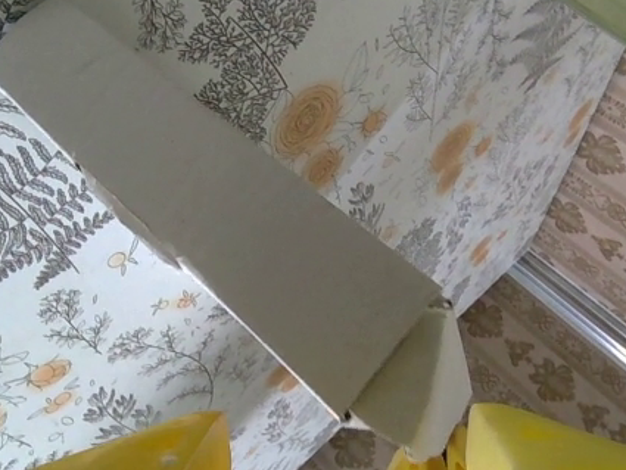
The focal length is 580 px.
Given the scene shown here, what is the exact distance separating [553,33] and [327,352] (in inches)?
14.79

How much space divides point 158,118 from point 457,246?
49.7 centimetres

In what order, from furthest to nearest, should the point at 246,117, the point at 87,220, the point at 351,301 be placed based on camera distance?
the point at 246,117, the point at 87,220, the point at 351,301

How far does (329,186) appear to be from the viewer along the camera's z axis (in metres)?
0.322

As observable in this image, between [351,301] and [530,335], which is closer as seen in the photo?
[351,301]

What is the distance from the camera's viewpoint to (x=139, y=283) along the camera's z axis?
10.33 inches

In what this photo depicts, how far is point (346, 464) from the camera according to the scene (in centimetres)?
79.8

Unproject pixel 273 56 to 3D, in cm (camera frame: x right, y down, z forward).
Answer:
(-1.5, -7.0, 22.5)

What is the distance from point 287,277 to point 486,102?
1.079 feet

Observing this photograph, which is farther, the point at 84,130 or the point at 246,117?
the point at 246,117

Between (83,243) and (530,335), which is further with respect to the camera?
(530,335)

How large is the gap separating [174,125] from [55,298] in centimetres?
13.4

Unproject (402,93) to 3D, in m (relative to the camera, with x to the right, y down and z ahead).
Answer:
(0.049, -0.077, 0.310)

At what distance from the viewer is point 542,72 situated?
0.436m

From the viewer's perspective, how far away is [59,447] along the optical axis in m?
0.308

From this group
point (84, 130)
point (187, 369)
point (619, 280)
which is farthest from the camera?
point (619, 280)

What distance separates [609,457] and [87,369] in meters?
0.256

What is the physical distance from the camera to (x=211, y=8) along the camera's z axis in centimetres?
19.0

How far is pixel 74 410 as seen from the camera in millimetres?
294

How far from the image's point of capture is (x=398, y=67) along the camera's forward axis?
291mm

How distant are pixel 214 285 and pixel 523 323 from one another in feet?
2.851

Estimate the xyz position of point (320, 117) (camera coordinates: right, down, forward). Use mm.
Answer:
(4, -56, 273)

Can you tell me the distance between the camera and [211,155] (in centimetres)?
12.4
